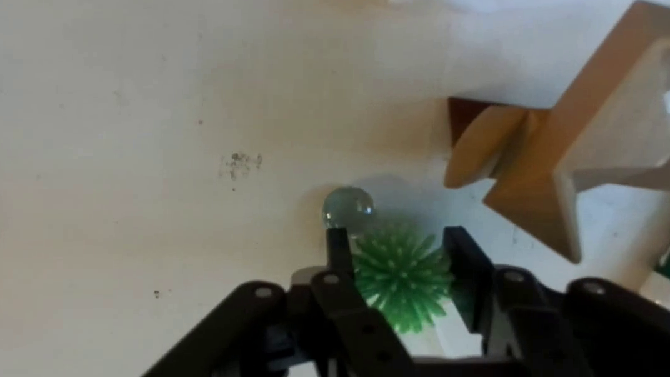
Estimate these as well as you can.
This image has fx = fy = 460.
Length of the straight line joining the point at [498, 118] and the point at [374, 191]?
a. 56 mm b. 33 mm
a. 56 mm

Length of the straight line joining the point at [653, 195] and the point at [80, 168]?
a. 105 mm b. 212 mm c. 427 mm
b. 212 mm

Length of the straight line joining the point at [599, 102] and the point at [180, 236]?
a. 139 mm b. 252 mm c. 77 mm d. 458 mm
a. 139 mm

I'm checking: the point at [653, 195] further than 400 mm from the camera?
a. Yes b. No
b. No

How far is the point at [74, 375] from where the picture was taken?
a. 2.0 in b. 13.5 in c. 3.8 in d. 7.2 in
d. 7.2 in

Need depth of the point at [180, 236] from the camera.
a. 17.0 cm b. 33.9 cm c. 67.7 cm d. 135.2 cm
a. 17.0 cm

